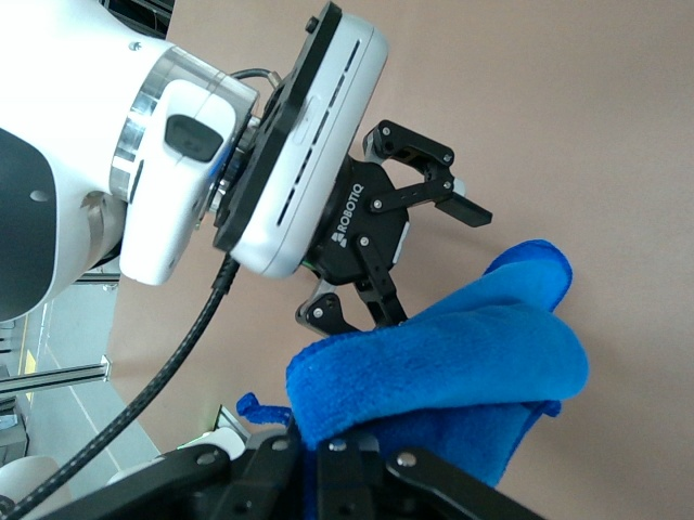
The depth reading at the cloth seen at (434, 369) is 5 in.
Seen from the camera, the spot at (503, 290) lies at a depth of 8 in.
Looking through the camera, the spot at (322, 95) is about 8 in away.
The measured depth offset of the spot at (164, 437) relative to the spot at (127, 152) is 33 in.
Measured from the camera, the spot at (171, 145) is 8 in away.
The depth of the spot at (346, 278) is 11 in.
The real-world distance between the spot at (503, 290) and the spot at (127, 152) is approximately 8 in.
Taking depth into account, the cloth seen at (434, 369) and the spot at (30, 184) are 8 in apart.
